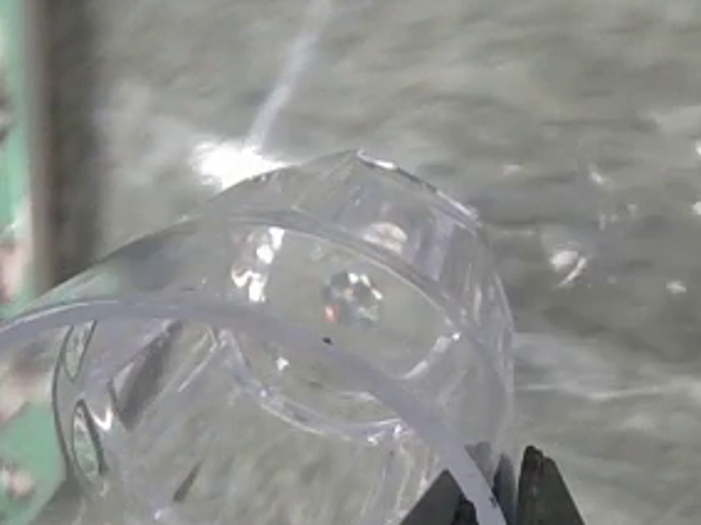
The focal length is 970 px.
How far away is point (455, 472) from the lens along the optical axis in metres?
0.127

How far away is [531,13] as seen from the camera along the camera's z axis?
0.228 metres

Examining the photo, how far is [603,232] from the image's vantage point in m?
0.231

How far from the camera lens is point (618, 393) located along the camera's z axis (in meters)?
0.238

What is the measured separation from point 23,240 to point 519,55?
17.3 cm

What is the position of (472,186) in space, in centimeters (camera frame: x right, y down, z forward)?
(3.1, -1.9, 24.6)

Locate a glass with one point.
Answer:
(260, 425)

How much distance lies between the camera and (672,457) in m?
0.234

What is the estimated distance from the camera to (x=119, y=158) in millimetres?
303

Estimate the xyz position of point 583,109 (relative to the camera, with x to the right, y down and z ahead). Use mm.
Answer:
(55, -36, 227)

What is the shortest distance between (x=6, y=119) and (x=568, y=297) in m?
0.180

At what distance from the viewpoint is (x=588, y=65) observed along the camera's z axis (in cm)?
22.4

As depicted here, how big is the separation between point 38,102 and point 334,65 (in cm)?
9.6

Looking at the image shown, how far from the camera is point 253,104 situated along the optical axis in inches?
10.83

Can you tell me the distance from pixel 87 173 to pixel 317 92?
0.085m

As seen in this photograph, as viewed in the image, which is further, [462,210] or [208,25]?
[208,25]
